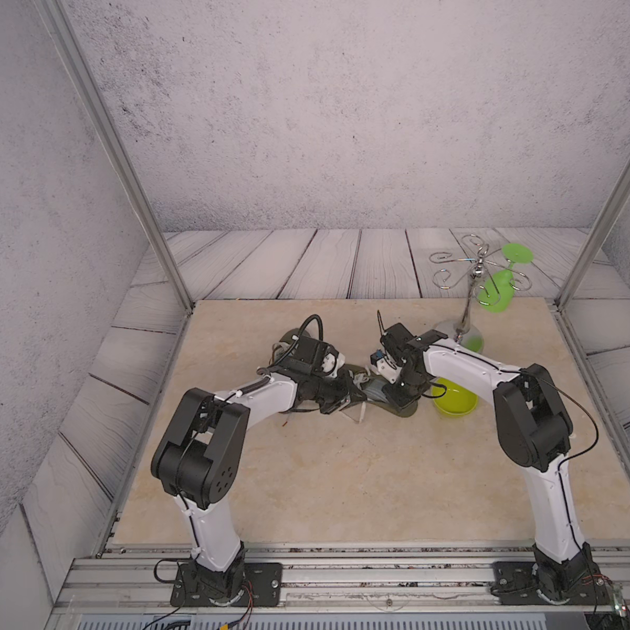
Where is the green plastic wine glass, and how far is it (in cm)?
(492, 297), 103.4 cm
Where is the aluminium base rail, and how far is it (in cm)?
(360, 579), 76.5 cm
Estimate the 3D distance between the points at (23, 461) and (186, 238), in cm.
65.0
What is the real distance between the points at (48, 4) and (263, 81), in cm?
37.5
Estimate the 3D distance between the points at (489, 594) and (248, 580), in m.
0.449
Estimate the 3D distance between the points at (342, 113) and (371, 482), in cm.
81.3
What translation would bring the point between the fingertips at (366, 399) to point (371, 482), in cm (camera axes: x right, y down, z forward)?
1.0, 17.8, -4.4
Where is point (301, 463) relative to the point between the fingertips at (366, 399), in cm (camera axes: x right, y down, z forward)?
-15.1, 14.4, -1.5
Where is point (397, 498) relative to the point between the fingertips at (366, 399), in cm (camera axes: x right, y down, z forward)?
6.4, 20.3, -6.7
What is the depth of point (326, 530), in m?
0.815
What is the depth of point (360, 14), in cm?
73.2
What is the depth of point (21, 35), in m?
0.661
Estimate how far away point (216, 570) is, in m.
0.627
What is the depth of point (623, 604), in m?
0.720
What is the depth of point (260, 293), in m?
1.262
